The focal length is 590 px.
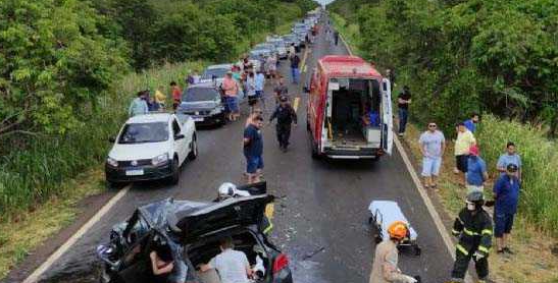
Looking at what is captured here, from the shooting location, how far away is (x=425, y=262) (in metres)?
9.41

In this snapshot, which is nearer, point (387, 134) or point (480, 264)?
point (480, 264)

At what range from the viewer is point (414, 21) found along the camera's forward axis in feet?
72.2

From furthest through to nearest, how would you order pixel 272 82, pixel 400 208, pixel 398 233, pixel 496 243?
pixel 272 82 → pixel 400 208 → pixel 496 243 → pixel 398 233

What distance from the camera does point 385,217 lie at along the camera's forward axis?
33.6 feet

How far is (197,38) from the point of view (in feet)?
136

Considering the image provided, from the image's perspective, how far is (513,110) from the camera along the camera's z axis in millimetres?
17481

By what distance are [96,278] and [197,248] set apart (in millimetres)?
2682

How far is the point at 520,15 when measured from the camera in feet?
56.5

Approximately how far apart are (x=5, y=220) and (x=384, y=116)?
27.0 ft

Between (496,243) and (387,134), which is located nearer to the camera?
(496,243)

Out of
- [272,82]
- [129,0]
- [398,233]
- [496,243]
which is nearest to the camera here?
[398,233]

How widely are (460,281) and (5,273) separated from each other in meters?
6.92

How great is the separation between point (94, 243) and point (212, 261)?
4.65m

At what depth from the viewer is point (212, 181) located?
14.2m

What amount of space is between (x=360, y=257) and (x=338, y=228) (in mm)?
1379

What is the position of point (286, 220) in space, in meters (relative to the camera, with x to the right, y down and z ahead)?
(0.14, 1.53, 11.41)

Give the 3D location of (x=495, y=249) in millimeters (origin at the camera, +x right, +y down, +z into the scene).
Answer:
(3712, 1864, 9801)

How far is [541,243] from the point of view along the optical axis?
1013 cm

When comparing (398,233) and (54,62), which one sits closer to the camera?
(398,233)

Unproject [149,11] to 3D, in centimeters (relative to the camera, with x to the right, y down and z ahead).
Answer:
(-895, -902, 4246)

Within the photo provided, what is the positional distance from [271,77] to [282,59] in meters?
15.4

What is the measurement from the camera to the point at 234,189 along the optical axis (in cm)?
893
